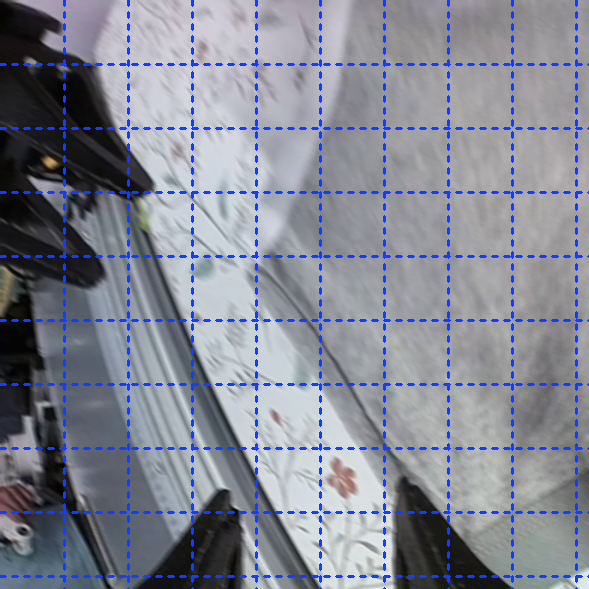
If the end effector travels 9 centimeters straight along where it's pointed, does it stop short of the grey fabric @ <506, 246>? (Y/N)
N.
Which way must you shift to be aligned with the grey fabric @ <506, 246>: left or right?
Right.
